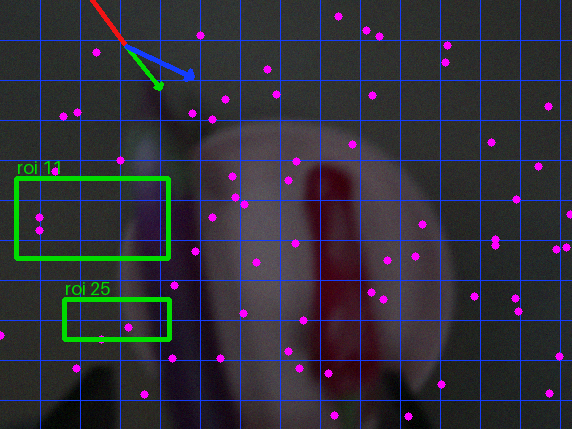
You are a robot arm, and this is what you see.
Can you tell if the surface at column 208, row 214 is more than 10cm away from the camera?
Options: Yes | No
Yes

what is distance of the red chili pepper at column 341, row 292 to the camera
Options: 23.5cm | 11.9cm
23.5cm

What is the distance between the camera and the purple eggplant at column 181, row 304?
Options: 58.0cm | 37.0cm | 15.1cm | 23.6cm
23.6cm

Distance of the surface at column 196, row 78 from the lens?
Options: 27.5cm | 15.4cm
27.5cm

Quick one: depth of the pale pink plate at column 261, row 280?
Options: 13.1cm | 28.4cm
28.4cm

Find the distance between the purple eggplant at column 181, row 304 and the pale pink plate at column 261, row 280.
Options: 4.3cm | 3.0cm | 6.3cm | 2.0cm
6.3cm

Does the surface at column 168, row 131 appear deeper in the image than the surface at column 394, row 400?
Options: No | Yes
Yes

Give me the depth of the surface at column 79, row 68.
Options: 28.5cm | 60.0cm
28.5cm

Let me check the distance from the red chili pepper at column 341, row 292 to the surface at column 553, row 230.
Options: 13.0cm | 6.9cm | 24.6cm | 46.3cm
13.0cm

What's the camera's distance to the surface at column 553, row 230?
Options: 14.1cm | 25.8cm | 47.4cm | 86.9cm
25.8cm

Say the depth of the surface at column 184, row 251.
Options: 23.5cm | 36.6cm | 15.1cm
23.5cm

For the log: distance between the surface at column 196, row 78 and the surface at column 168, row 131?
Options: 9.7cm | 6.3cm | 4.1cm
6.3cm

